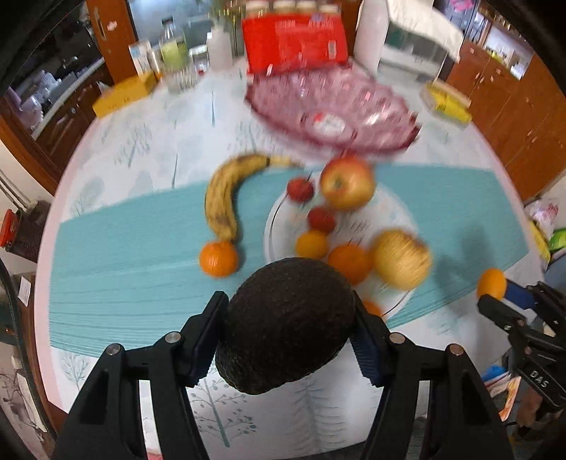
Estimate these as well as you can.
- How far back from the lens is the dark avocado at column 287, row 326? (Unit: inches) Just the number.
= 3.0
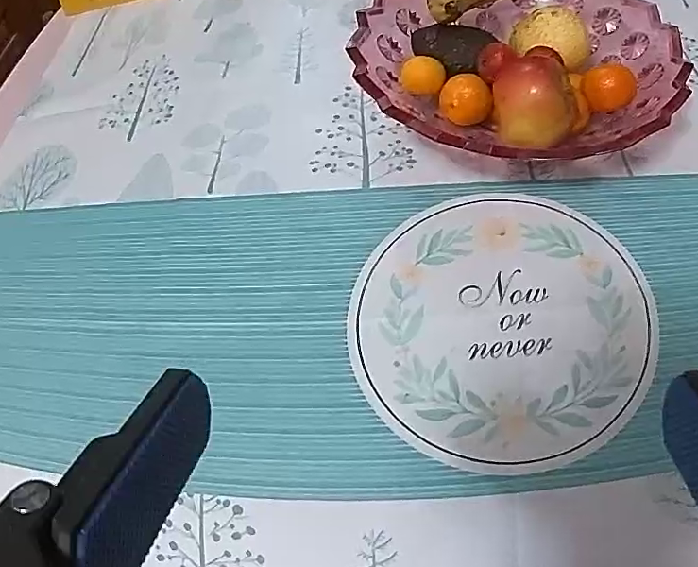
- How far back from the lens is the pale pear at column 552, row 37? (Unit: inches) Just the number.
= 16.2
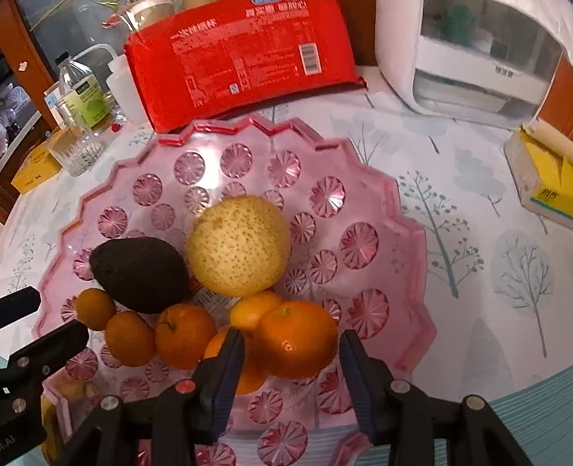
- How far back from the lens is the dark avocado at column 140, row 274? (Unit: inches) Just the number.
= 6.0
